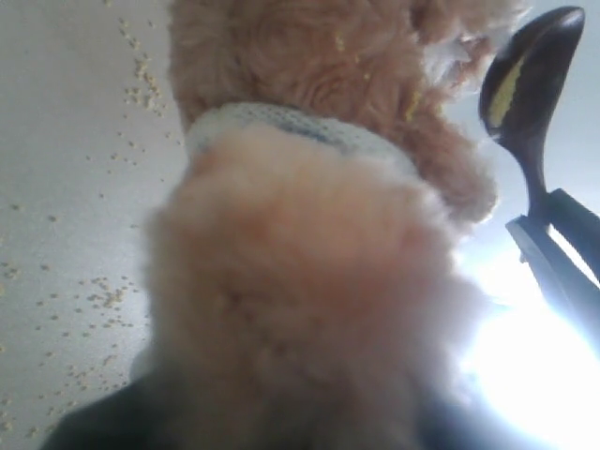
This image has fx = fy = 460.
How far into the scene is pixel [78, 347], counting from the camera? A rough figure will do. 7 inches from the camera.
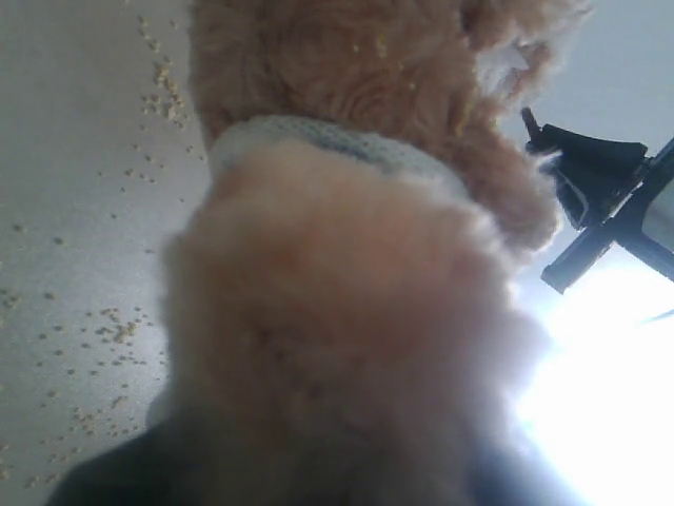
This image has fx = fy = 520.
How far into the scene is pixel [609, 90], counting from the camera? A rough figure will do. 31 inches from the camera.
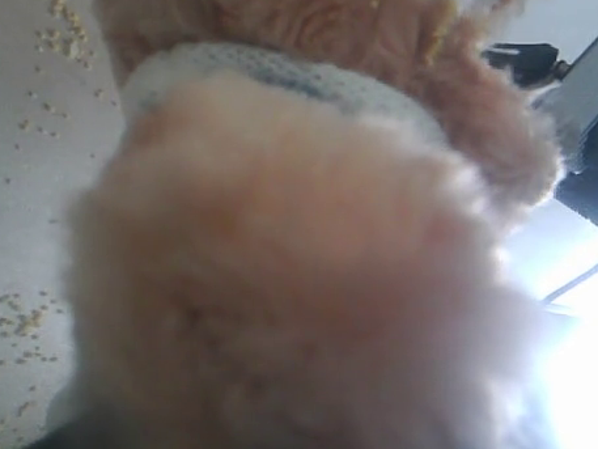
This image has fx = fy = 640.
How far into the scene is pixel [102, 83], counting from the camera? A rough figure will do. 9 inches from the camera.
